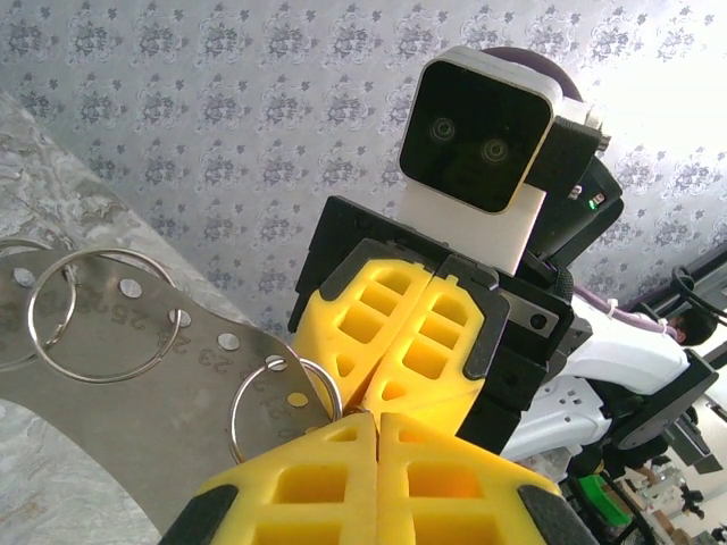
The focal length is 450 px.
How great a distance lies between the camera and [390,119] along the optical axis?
631mm

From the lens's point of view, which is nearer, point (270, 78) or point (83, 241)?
point (83, 241)

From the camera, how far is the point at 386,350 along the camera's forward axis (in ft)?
0.373

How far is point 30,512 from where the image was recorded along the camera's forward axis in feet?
0.923

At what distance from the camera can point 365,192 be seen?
66.5cm

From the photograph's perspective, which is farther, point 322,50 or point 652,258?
point 652,258

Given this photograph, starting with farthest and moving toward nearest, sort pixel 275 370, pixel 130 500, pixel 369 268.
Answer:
pixel 130 500 > pixel 369 268 > pixel 275 370

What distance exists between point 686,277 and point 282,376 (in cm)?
64.9

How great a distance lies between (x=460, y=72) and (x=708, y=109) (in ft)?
2.255

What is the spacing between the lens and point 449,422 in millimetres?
109

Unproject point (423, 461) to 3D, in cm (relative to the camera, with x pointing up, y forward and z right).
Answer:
(-3.0, 7.1, 0.9)

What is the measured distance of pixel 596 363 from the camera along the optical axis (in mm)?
357

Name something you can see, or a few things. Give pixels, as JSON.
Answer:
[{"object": "split ring", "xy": [277, 363]}]

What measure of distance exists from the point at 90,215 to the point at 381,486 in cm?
56.2

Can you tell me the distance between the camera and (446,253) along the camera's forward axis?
157 millimetres

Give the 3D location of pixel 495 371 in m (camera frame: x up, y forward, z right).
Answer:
(-0.037, 0.166, 0.047)

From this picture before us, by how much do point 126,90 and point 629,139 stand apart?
718 millimetres

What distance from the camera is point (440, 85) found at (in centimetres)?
14.0
